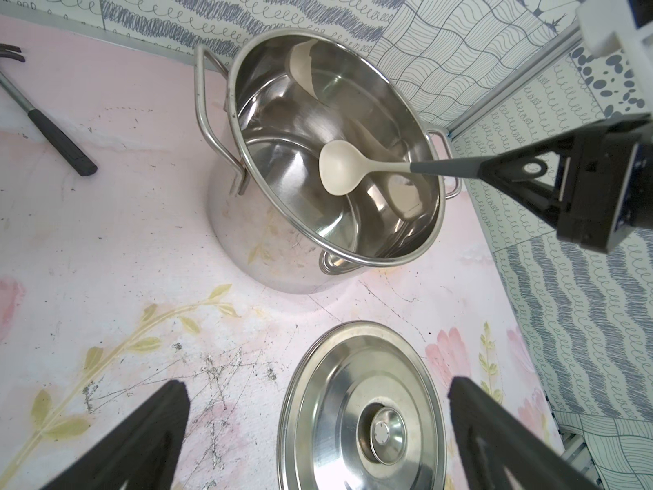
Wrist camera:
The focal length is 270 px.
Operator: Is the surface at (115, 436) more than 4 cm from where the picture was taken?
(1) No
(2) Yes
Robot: 2
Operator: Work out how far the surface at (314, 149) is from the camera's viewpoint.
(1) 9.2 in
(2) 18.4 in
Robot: 2
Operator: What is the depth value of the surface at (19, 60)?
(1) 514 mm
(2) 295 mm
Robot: 2
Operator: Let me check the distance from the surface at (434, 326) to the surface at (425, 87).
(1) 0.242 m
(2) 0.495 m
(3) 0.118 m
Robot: 2
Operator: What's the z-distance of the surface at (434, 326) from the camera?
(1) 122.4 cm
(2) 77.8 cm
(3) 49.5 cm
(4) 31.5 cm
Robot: 3
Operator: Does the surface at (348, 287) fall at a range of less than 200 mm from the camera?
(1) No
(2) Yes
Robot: 1
